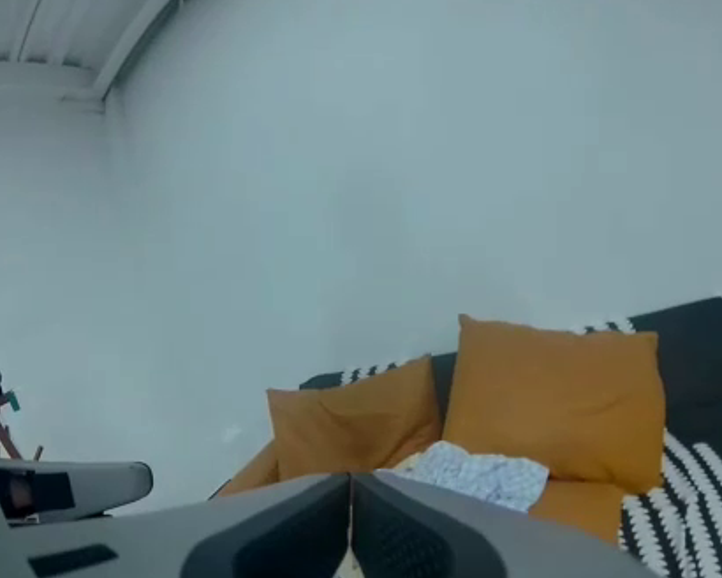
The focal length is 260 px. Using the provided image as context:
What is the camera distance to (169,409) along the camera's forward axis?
1083 mm

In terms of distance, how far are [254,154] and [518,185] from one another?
2.815ft

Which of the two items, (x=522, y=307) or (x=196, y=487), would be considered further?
(x=196, y=487)

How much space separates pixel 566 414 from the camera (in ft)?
1.360

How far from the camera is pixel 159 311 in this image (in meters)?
1.240

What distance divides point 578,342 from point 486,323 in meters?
0.219

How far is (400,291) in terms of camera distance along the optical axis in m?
0.796

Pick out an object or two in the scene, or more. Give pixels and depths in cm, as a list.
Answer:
- blue garment (479,473): 38.9 cm

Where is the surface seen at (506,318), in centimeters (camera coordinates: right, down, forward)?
(40.6, 6.9, 69.1)

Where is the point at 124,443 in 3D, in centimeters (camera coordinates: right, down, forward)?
(-111.8, 66.3, 83.5)

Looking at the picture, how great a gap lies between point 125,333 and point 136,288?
0.258 meters

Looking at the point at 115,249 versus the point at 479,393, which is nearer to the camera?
the point at 479,393

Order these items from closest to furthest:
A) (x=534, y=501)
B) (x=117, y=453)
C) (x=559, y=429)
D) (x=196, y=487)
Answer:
1. (x=534, y=501)
2. (x=559, y=429)
3. (x=117, y=453)
4. (x=196, y=487)

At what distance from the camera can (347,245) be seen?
2.744 ft

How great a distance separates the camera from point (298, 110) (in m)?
0.828

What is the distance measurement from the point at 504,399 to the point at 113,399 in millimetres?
1542

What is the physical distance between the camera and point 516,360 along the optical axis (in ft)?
1.707

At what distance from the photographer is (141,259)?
4.060 ft
